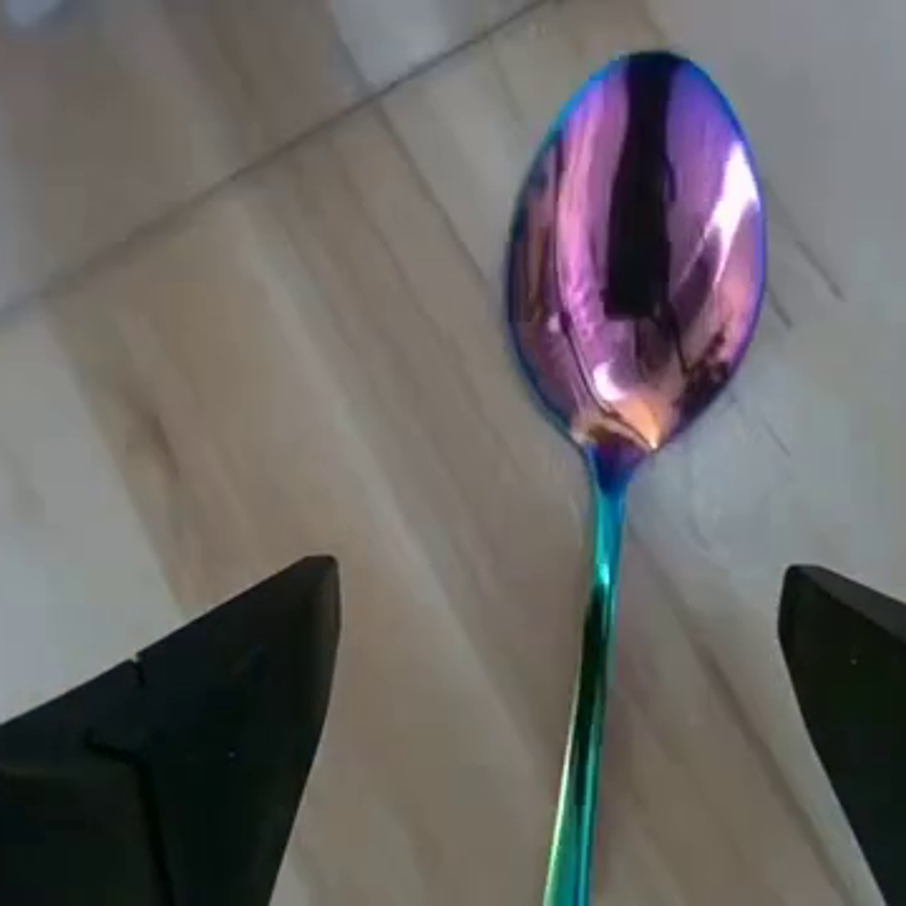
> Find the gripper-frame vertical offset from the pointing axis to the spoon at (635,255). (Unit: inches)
1.6 in up
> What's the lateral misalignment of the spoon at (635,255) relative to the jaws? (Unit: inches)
0.4 in right
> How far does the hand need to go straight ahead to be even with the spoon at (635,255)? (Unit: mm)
29 mm
